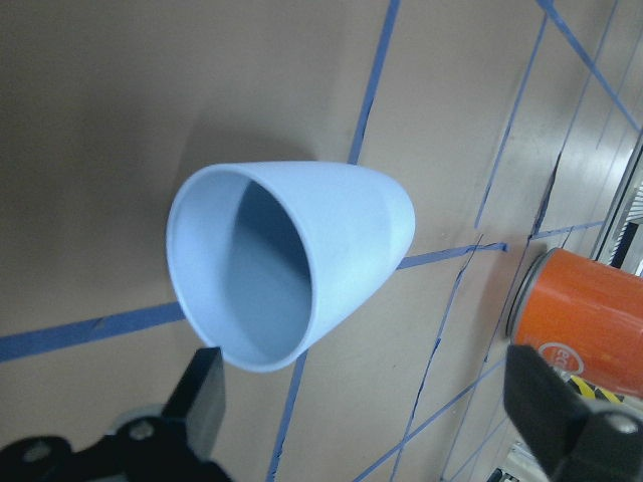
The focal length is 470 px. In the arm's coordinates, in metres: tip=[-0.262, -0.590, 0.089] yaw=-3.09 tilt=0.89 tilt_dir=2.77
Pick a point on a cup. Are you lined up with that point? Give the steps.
Cup: pixel (327, 230)
Where the gripper would land, going straight down: (222, 268)
Gap right in the picture ≈ 0.007 m
Gap up in the picture ≈ 0.037 m
Picture right, in the arm's axes = (cos(yaw), sin(yaw)) = (cos(-3.09), sin(-3.09)) = (-0.999, -0.052)
Picture up, in the arm's axes = (-sin(yaw), cos(yaw)) = (0.052, -0.999)
Move = gap right × picture right + gap up × picture up = 0.007 × (-0.999, -0.052) + 0.037 × (0.052, -0.999) = (-0.005, -0.037) m
New position = tip + move = (-0.262, -0.590) + (-0.005, -0.037) = (-0.267, -0.627) m
Length of the move = √((-0.005)² + (-0.037)²) = 0.037 m
Lined up (within 0.02 m)? 0.037 ≥ 0.02, so no
